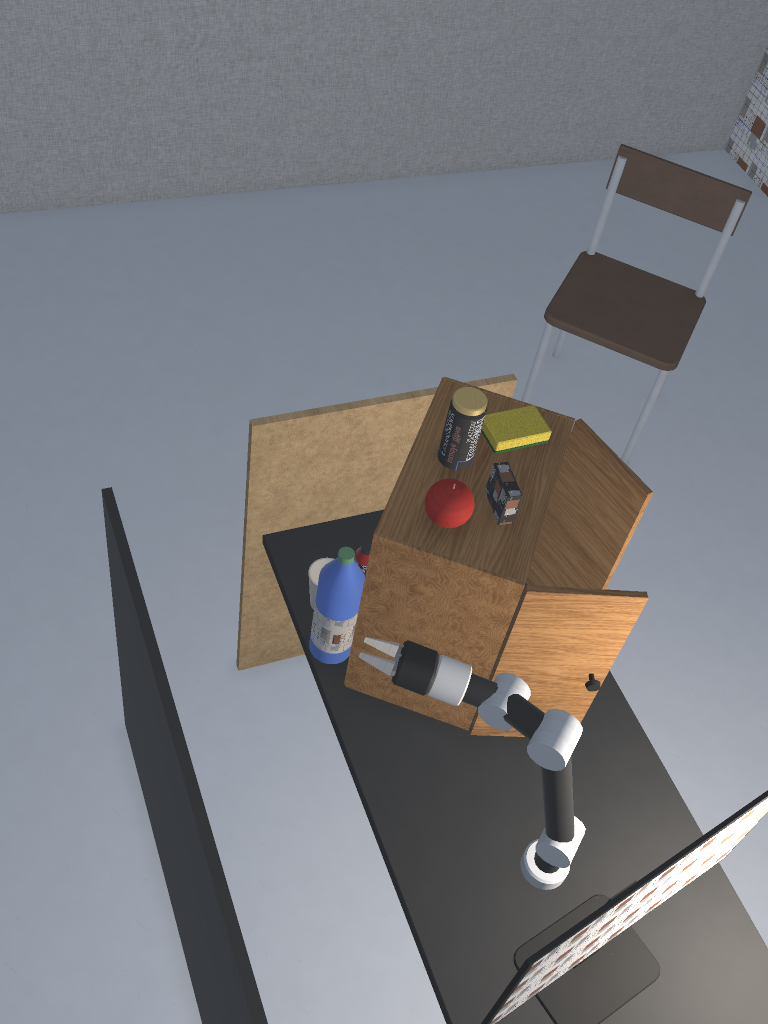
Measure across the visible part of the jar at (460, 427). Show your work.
Actual span ~ 5.9 cm
Endpoints: (445, 423), (479, 433)
Span in pixels = sqrt((479 - 445)**2 + (433 - 423)**2) = 35 px
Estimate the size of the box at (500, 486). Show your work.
Actual span ~ 9.6 cm
Endpoints: (492, 466), (513, 518)
Span in pixels = sqrt((513 - 492)**2 + (518 - 466)**2) = 56 px
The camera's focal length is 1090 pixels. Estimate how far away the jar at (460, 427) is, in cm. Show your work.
Distance = focal length * actual span / span in pixels = 1090 * 5.9 / 35 = 183.7 cm
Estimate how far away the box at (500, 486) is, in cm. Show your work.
Distance = focal length * actual span / span in pixels = 1090 * 9.6 / 56 = 186.9 cm
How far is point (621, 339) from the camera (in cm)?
335.8
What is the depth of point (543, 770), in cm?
173.9
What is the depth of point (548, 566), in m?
2.302
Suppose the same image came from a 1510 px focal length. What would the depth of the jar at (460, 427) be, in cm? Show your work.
Distance = focal length * actual span / span in pixels = 1510 * 5.9 / 35 = 254.5 cm
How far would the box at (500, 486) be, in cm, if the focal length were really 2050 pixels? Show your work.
Distance = focal length * actual span / span in pixels = 2050 * 9.6 / 56 = 351.4 cm
